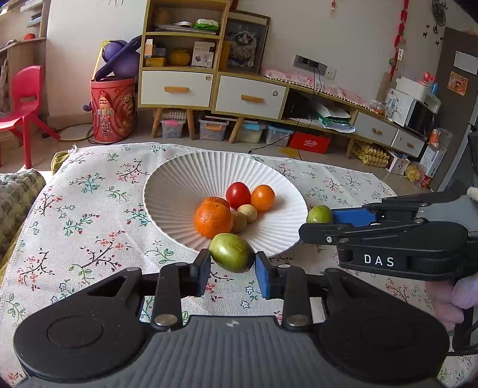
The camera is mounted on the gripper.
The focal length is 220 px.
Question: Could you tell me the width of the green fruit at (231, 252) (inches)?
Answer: 1.3 in

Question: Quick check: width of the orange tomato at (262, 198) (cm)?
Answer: 3.3 cm

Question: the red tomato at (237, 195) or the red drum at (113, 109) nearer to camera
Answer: the red tomato

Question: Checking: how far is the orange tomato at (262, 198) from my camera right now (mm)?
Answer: 285 mm

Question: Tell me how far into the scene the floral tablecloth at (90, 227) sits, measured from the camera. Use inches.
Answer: 9.2 in

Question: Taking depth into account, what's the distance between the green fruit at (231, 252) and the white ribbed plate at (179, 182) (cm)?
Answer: 18.2 cm

